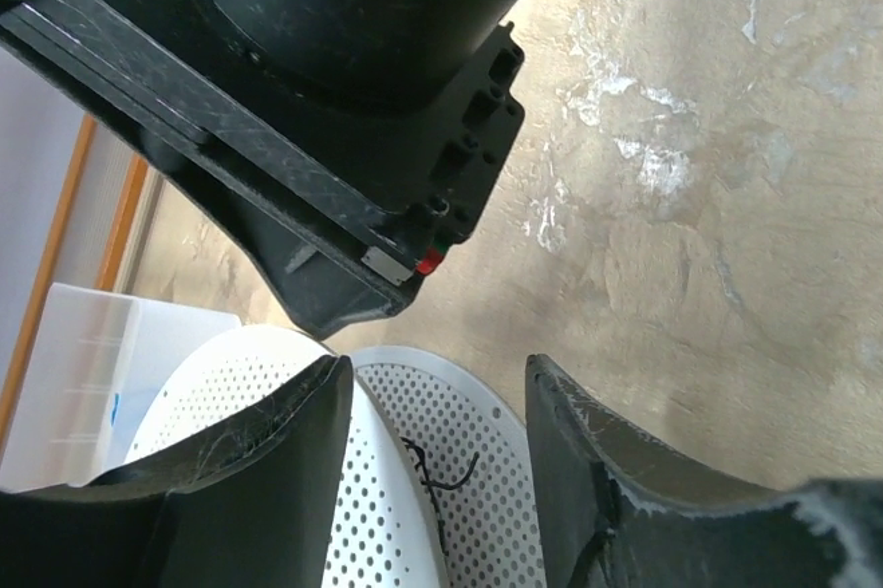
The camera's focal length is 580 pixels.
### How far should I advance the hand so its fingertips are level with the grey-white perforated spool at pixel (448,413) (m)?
Approx. 0.029 m.

